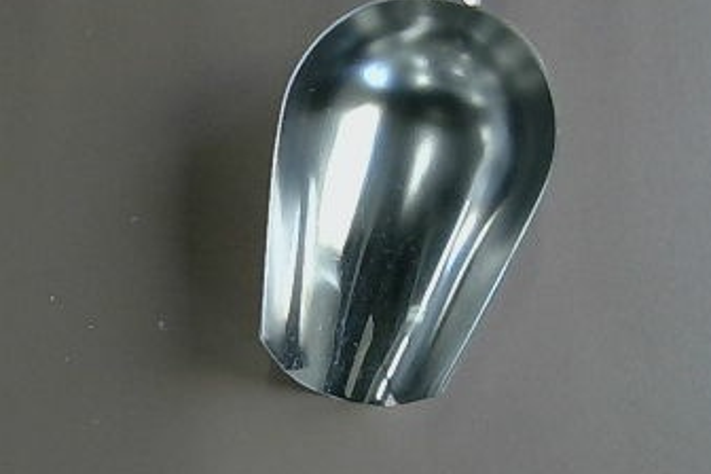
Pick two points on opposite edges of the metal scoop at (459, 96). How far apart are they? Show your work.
Real size ≈ 9.1 cm
Edge pixels: (292, 80), (551, 106)
Size in pixels = √((551 - 292)² + (106 - 80)²) = 260 px
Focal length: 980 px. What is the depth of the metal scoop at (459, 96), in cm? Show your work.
Distance from the camera = focal length × real size / size in pixels = 980 × 9.1 / 260 = 34.3 cm
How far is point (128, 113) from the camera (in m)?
0.385
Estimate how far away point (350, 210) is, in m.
0.359
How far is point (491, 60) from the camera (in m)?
0.345
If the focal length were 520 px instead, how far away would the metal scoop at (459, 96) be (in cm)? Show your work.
Distance from the camera = focal length × real size / size in pixels = 520 × 9.1 / 260 = 18.2 cm
